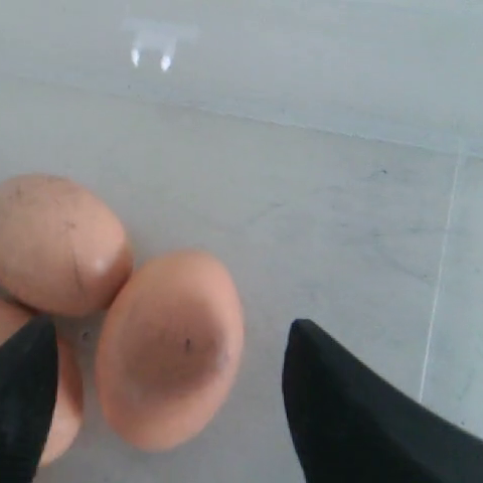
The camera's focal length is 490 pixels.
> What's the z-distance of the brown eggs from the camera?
5.2in
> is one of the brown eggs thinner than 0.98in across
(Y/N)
N
